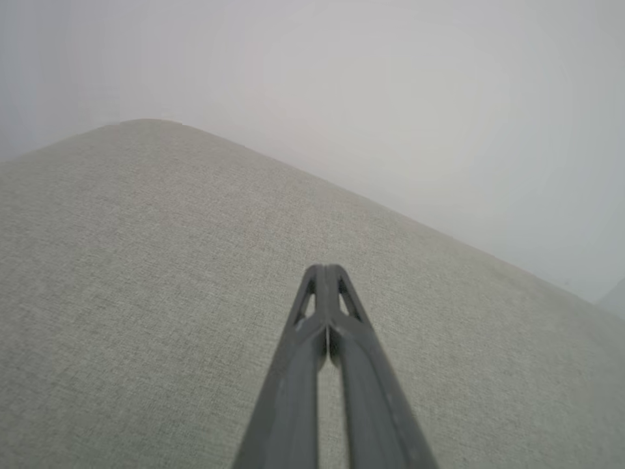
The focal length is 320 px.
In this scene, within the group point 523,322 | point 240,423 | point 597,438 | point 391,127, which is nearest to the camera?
point 240,423

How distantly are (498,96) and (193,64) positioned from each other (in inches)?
21.75

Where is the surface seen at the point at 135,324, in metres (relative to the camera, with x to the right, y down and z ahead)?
(-0.110, 0.056, 0.206)

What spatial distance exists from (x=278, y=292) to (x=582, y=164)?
2.142 feet

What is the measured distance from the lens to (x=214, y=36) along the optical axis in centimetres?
55.6

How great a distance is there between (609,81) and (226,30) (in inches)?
26.07

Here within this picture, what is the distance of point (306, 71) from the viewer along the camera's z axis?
1.852ft

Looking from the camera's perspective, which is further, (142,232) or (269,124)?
(269,124)

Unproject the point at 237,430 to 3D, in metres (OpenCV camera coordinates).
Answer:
(-0.042, 0.110, 0.184)

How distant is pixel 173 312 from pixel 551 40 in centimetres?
65.4

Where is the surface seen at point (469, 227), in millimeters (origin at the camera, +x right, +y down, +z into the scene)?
(341, -17, 678)

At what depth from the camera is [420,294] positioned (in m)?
0.320

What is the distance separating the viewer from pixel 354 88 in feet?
1.862

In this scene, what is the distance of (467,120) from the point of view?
0.565 metres

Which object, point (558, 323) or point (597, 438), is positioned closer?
point (597, 438)

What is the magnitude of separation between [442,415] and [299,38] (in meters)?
0.573

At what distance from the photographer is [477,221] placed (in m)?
0.669

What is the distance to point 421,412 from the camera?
0.223 metres

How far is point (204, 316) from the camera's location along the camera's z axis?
22.4 cm

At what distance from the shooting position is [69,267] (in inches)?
8.71

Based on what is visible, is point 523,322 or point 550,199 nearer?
point 523,322

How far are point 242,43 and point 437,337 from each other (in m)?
0.559

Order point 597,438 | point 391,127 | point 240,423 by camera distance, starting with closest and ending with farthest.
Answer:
point 240,423
point 597,438
point 391,127
